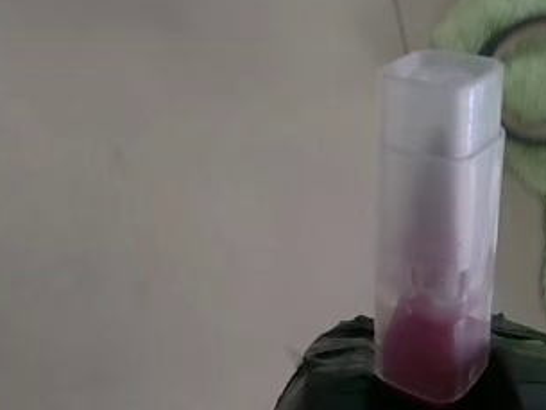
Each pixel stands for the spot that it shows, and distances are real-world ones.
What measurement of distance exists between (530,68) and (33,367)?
0.682 feet

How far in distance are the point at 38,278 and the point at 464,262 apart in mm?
163

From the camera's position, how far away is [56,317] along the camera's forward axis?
204 millimetres

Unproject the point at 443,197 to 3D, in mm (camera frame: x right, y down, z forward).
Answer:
(16, -1, 64)

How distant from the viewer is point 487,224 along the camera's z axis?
0.067 meters

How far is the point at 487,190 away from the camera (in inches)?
2.61

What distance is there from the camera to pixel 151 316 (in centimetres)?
21.6

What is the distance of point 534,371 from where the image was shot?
0.067 metres

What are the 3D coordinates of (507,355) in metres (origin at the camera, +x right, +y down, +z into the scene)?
(0.024, 0.015, 0.070)

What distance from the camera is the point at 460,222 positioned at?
6.5 cm

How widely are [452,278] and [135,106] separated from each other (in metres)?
0.179

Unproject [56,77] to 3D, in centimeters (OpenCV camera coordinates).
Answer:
(-6.3, -3.7, 22.2)

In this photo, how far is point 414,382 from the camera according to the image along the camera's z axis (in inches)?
2.73

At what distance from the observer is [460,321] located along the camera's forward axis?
67mm

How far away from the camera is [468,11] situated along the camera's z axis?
0.939ft
